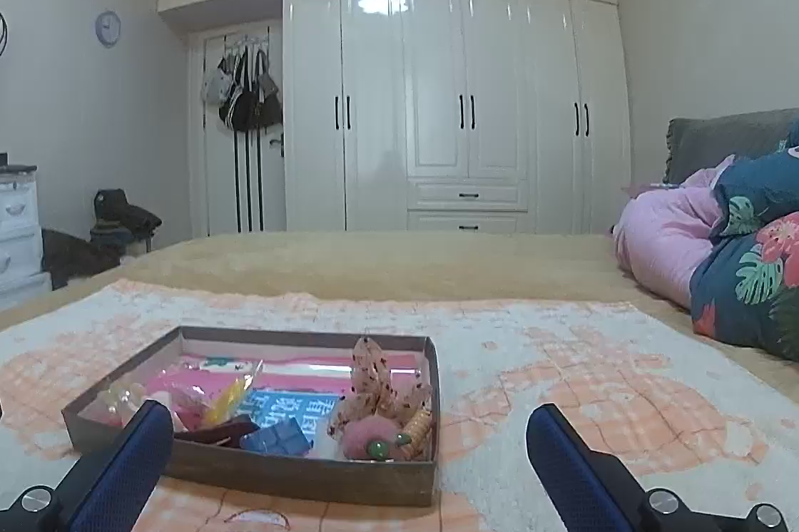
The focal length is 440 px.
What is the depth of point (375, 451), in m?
0.265
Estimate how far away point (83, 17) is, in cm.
185.7
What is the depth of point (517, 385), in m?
0.414
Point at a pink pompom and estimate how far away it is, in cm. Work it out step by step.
Location: (359, 433)
Edge pixels: (342, 446), (398, 428)
Span in pixels = sqrt((398 - 342)**2 + (446 - 428)**2) = 59 px
Actual span ~ 3.9 cm
Distance = focal length * actual span / span in pixels = 440 * 3.9 / 59 = 29.1 cm
